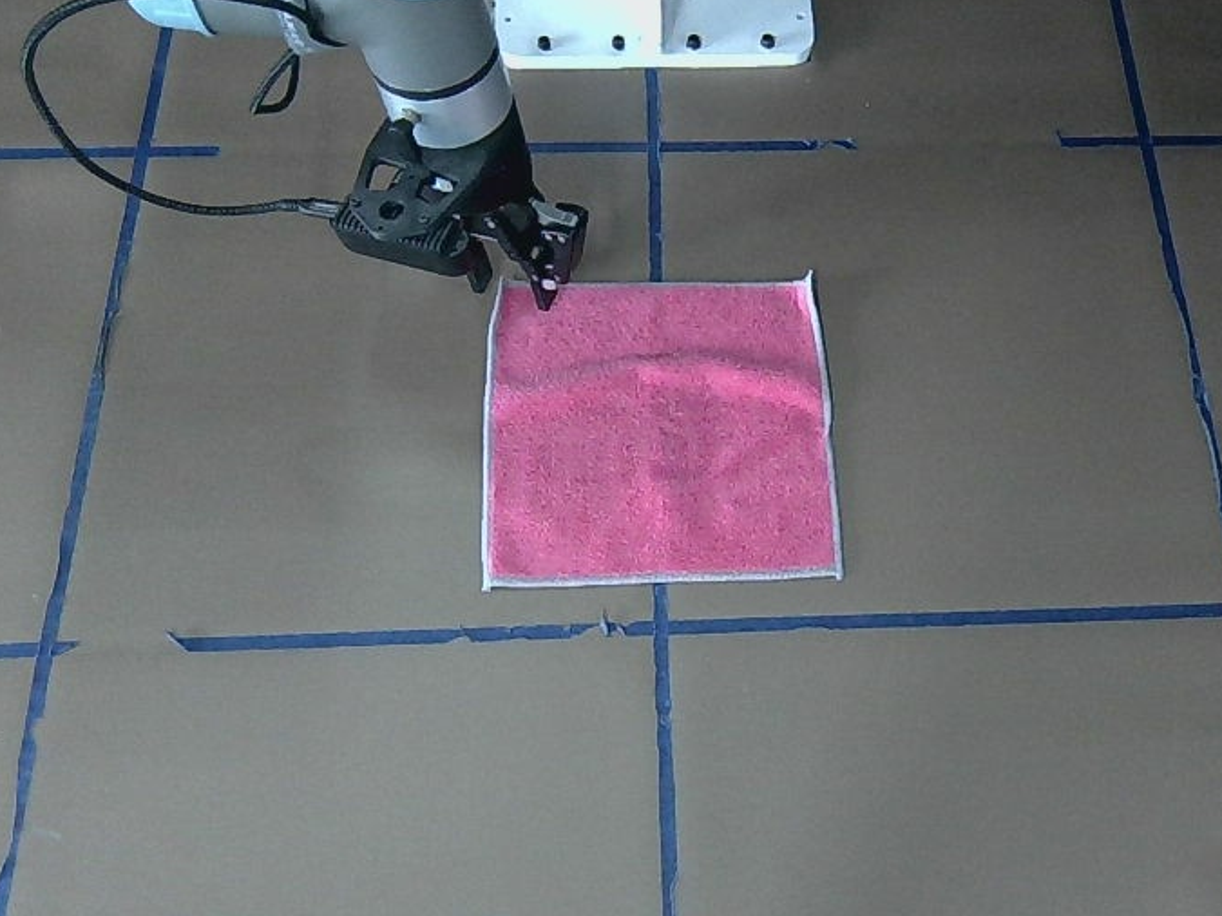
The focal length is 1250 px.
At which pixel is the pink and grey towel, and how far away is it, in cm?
(636, 431), 88.7 cm
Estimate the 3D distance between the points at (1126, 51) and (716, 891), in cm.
76.3
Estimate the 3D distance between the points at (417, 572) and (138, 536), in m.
0.190
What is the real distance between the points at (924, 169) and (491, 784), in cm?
57.6
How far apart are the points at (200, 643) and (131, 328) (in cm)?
25.5
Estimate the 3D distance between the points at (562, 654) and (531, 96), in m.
0.467
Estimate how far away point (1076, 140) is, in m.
1.018
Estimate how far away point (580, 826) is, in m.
0.781
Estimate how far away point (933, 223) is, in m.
0.977
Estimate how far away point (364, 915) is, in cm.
75.5
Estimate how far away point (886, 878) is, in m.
0.777
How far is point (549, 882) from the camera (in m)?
0.768
